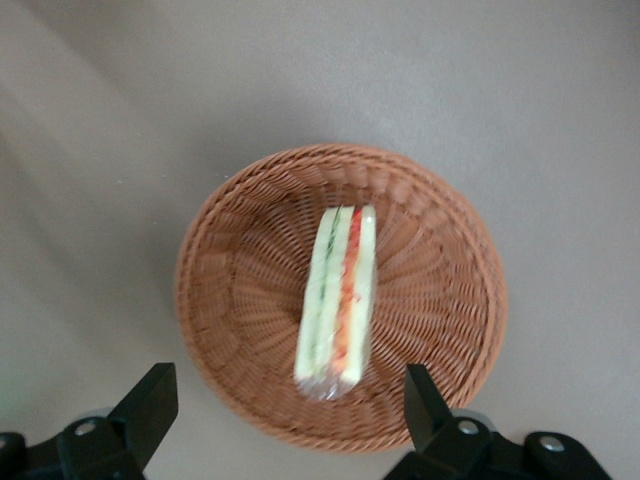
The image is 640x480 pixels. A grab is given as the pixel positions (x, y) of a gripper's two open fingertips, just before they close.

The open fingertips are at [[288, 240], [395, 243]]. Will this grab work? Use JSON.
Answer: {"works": false, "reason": "slips"}

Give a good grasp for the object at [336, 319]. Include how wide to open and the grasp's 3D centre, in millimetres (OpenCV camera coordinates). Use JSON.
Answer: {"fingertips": [[280, 337], [388, 339]], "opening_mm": 83, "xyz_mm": [8, 71, 295]}

